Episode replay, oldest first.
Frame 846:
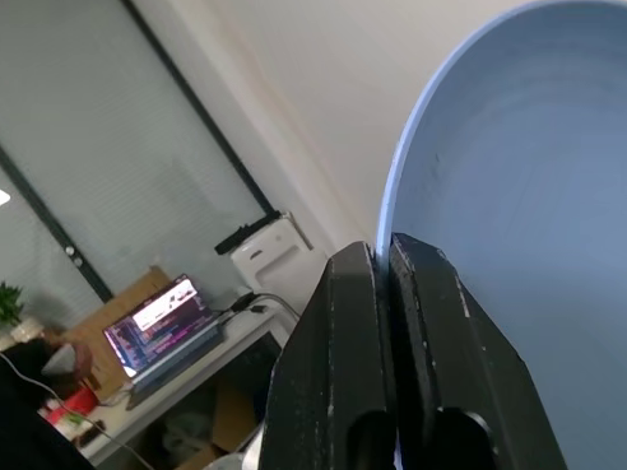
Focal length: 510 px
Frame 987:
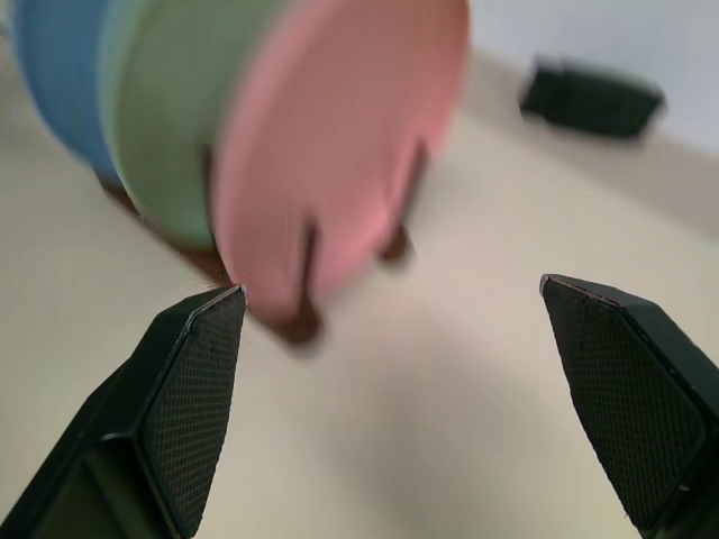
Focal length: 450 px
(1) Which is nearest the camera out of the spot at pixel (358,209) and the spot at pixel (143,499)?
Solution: The spot at pixel (143,499) sits closer.
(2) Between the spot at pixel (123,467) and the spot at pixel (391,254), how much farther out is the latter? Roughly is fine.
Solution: The spot at pixel (391,254) is farther by 27 centimetres.
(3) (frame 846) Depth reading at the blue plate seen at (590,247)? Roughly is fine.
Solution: Approximately 14 centimetres.
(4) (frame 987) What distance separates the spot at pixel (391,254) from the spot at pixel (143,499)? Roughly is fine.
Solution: Somewhere around 28 centimetres.
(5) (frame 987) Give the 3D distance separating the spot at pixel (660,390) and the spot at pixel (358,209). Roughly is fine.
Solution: Roughly 23 centimetres.
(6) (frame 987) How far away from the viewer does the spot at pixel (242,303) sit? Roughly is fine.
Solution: Around 10 centimetres.
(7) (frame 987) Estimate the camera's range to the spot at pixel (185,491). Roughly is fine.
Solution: About 7 centimetres from the camera.
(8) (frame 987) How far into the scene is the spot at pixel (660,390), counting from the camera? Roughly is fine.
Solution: The camera is 6 centimetres from the spot at pixel (660,390).
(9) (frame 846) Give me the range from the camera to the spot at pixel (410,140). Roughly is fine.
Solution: Depth: 11 centimetres.
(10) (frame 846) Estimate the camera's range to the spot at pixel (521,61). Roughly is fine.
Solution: Close to 13 centimetres.
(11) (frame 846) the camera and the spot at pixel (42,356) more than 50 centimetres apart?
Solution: Yes
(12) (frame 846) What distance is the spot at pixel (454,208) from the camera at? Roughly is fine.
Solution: That's 13 centimetres.
